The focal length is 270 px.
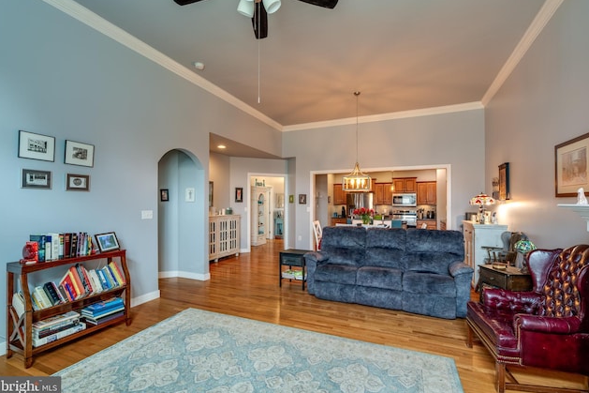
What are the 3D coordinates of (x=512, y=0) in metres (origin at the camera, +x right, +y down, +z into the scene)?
(2.18, -1.96, 2.66)

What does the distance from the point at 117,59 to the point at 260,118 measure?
10.7 ft

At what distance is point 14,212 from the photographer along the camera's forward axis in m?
2.41

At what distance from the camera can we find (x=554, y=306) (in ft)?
6.94

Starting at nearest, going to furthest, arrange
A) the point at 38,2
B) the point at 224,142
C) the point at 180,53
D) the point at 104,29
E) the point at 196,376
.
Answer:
the point at 196,376, the point at 38,2, the point at 104,29, the point at 180,53, the point at 224,142

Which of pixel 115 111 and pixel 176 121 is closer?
pixel 115 111

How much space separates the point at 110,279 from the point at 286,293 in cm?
227

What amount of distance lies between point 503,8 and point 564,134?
1.45 metres

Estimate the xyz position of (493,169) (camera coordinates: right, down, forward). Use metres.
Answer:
(3.62, -0.49, 4.81)

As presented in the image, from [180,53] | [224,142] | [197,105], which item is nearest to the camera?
[180,53]

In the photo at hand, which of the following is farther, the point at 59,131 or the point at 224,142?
the point at 224,142

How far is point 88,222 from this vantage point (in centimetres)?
298

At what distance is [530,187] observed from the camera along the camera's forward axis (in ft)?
10.6

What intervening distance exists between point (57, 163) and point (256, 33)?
239cm

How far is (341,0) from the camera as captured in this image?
2692mm

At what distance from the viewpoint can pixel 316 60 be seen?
12.5 feet

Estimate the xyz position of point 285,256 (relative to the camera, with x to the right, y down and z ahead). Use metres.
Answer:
(-0.15, 0.97, 4.30)

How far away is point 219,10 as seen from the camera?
287 cm

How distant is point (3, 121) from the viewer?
2350mm

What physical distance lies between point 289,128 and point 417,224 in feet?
17.7

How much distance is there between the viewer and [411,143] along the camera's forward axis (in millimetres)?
6029

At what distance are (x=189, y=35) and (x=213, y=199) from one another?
4.01 metres

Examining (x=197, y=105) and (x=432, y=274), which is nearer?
(x=432, y=274)
